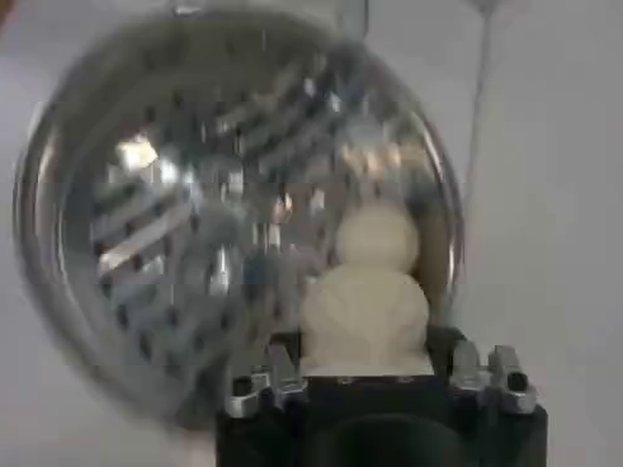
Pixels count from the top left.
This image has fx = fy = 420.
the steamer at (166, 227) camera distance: 32 cm
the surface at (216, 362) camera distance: 31 cm
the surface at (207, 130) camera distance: 35 cm
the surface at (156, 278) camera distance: 31 cm
